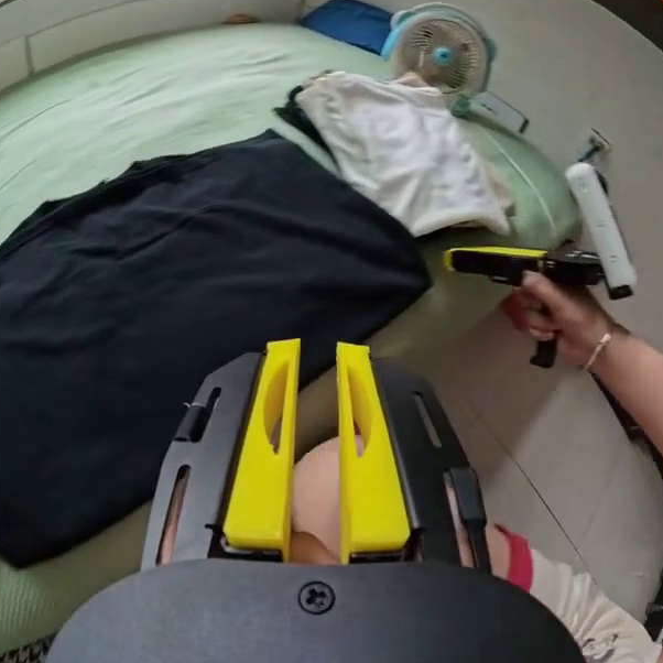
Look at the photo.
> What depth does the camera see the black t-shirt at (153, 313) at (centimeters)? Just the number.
32.9
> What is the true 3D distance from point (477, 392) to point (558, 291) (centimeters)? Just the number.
88.0
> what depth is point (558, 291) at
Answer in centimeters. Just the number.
26.6
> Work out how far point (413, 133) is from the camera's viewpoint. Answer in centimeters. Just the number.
43.3
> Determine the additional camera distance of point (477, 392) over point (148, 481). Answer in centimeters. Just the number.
78.7
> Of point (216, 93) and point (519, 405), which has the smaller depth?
point (216, 93)
